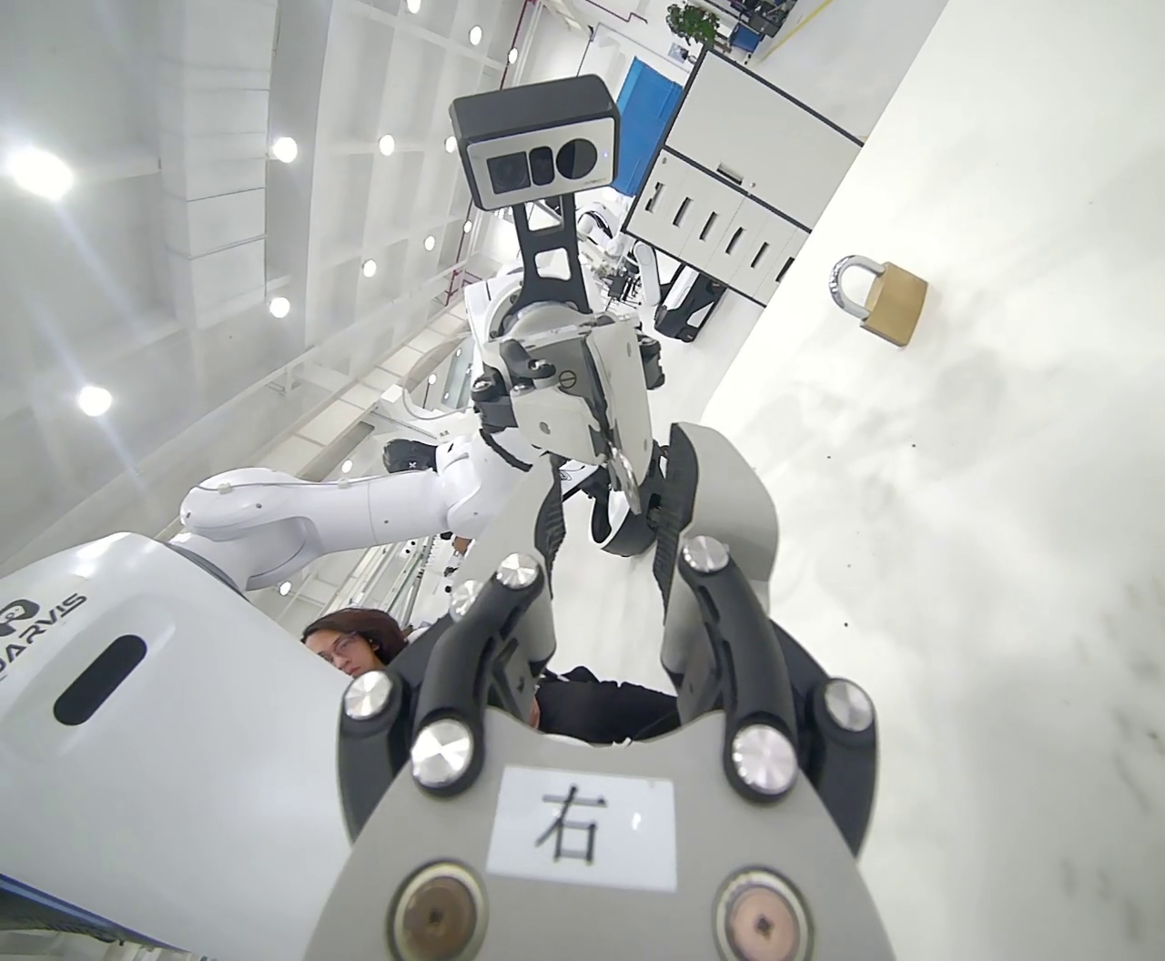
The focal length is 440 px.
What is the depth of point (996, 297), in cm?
21.9
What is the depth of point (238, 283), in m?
3.79
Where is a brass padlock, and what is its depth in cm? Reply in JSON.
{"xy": [896, 295], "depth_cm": 27.0}
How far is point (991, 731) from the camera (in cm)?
15.0
